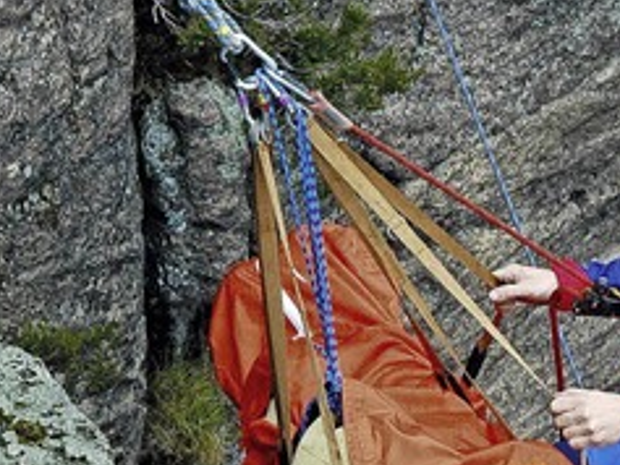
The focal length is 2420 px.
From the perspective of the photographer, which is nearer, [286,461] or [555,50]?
[286,461]

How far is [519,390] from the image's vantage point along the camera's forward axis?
11754mm

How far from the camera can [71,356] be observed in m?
9.29

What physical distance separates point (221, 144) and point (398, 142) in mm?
1164

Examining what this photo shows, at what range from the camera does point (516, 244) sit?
37.6ft

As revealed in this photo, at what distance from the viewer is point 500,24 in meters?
11.0

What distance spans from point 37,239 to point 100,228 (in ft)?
1.14

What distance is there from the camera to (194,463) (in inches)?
393

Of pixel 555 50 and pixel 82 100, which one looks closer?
pixel 82 100

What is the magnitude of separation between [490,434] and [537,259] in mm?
3337

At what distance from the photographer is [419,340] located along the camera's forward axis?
8.64 metres

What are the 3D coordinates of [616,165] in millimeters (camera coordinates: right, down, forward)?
(1523, -335, 12035)

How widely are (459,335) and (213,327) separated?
273cm

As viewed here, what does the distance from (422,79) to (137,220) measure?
1.74 m

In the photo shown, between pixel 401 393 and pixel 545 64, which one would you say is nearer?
pixel 401 393

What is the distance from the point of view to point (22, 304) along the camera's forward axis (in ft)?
29.8

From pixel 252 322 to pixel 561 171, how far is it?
3.57 meters

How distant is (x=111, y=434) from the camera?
31.3ft

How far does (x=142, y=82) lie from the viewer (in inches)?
383

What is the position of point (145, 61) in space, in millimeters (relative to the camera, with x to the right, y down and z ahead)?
(-652, -679, 9749)

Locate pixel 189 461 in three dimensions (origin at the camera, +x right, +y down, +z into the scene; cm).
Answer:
(-49, 94, 997)
